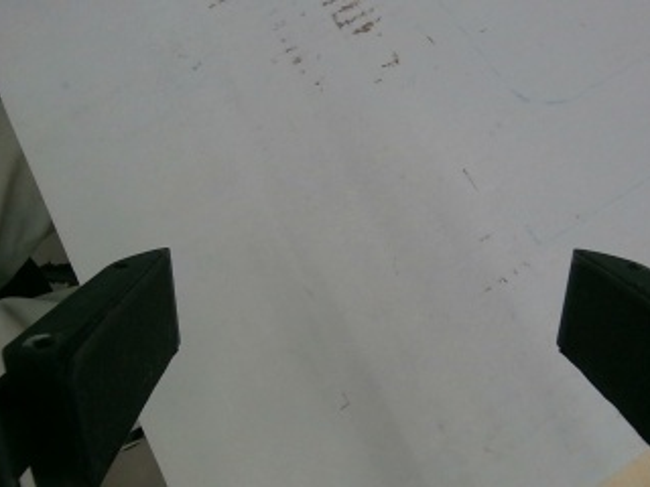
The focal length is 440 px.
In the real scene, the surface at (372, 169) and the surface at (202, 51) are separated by 142 mm, point to point.
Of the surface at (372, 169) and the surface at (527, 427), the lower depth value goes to the surface at (527, 427).
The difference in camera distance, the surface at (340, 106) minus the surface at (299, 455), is 57 mm.
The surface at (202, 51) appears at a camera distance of 298 mm.
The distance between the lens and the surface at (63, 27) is 300 mm.
